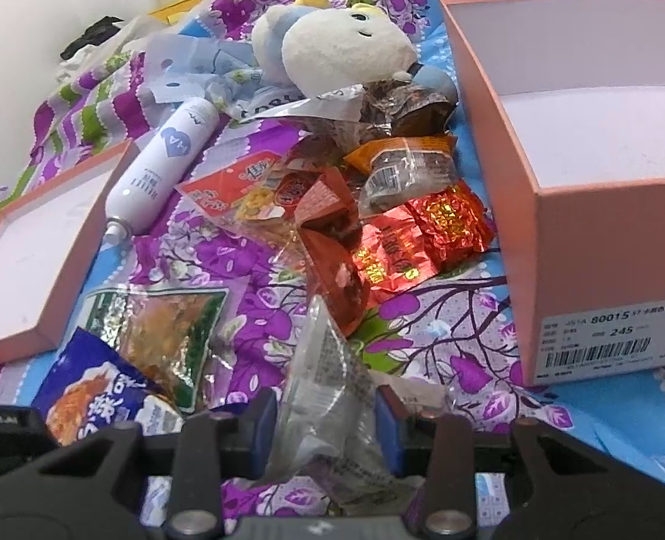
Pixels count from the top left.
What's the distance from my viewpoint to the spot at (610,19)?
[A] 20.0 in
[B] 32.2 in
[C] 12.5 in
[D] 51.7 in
C
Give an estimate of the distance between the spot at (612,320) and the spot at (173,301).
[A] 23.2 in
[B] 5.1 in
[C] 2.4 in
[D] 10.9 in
D
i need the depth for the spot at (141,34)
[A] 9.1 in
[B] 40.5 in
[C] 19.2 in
B
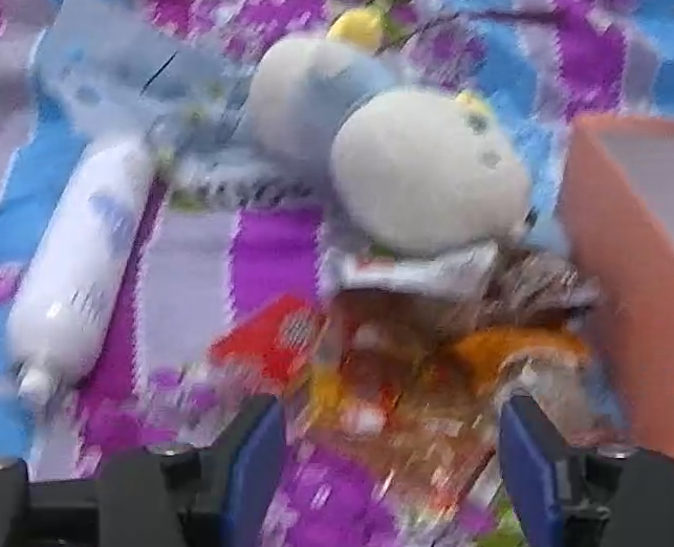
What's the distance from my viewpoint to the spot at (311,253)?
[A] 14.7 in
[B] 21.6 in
B
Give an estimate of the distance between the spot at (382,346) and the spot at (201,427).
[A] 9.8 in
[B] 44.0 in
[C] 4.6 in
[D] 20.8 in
C
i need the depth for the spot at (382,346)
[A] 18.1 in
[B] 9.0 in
A
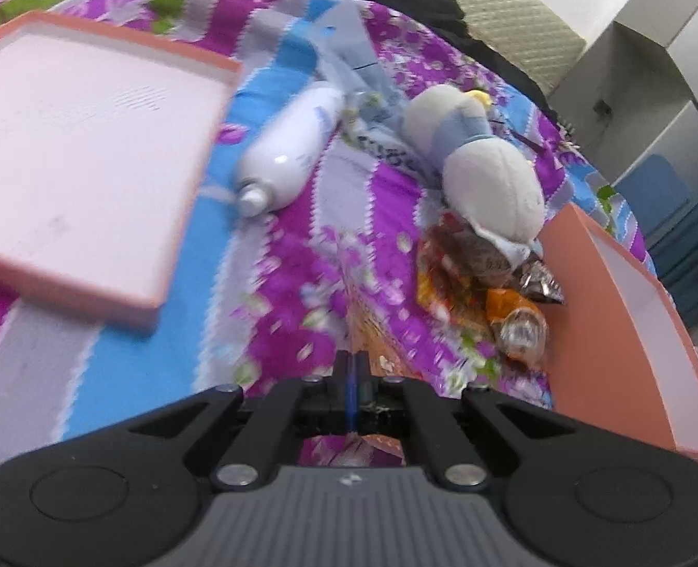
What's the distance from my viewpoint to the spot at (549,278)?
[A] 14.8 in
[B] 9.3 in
A
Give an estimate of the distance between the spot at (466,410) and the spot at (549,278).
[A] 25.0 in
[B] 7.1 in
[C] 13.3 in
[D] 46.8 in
C
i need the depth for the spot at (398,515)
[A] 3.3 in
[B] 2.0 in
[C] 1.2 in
B
